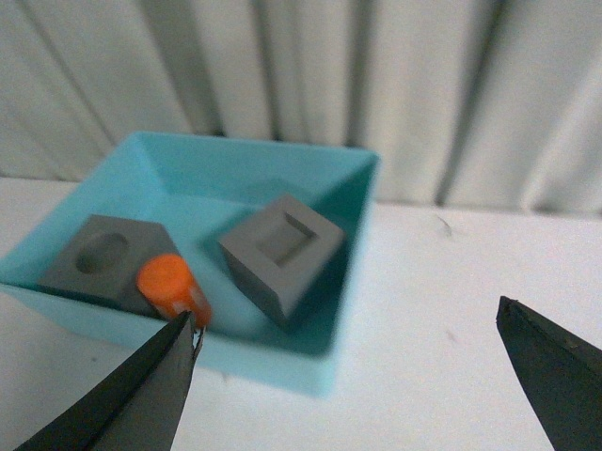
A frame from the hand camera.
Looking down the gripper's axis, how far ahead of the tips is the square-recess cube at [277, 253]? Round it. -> Looks like 22 cm.
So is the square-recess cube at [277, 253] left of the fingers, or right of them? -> The square-recess cube at [277, 253]? left.
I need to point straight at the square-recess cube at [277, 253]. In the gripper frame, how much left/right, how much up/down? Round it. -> Go 3 cm left and 13 cm down.
